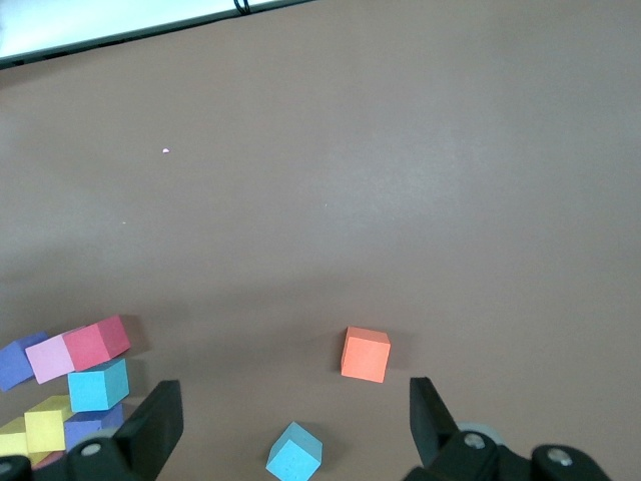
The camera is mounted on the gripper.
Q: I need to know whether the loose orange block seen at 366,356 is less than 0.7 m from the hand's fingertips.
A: Yes
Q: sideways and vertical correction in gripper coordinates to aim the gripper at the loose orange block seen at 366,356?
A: Right by 0.077 m; down by 0.152 m
